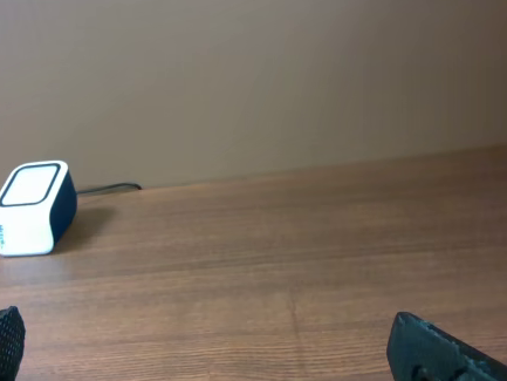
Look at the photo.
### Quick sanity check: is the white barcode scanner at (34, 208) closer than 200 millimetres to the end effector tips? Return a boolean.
false

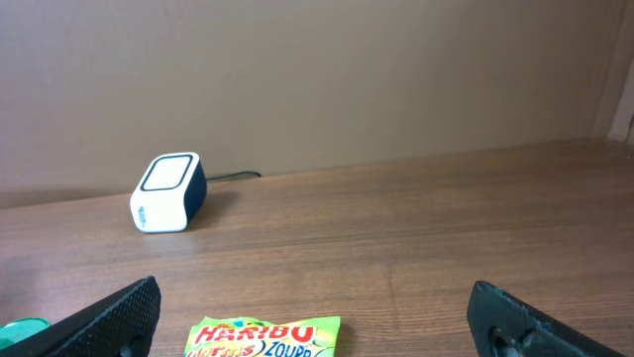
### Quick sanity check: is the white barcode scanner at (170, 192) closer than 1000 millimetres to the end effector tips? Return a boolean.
true

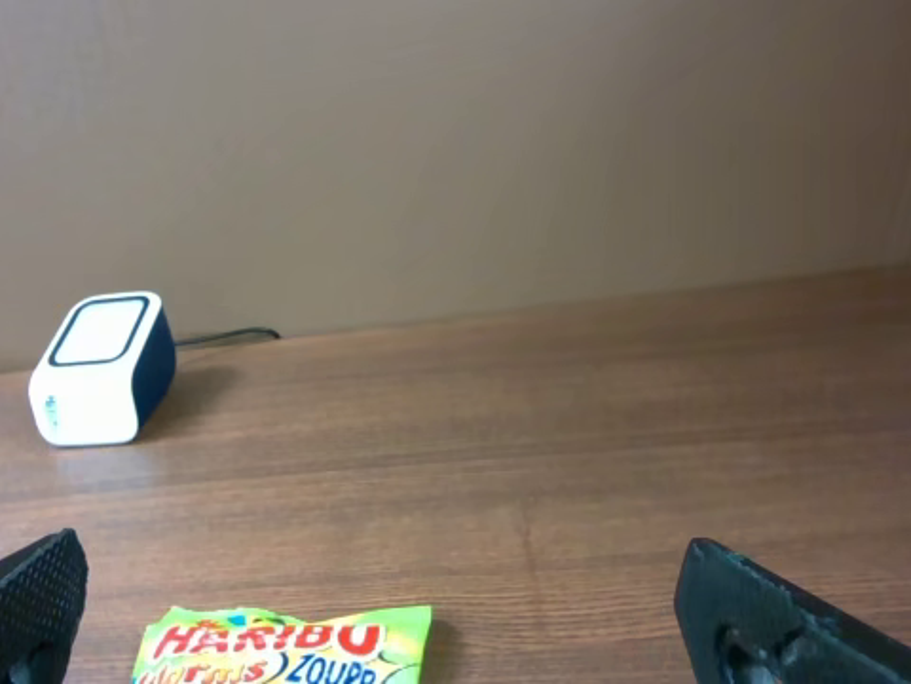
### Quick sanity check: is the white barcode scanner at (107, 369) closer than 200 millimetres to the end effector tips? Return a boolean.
false

